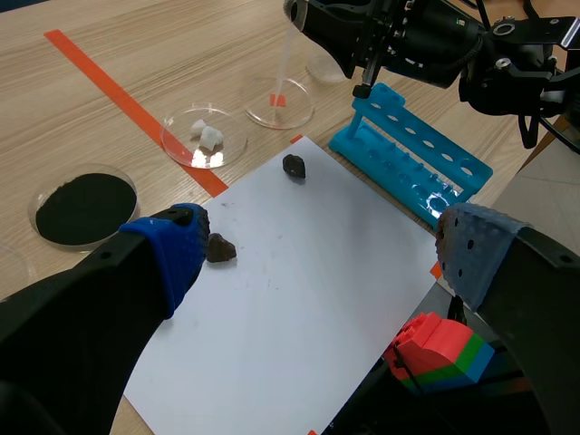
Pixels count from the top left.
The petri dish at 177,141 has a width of 0.093m.
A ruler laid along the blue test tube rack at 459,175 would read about 0.145m.
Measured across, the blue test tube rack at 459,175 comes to 0.077m.
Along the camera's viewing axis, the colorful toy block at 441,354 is 0.287m out.
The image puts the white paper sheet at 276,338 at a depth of 0.291m.
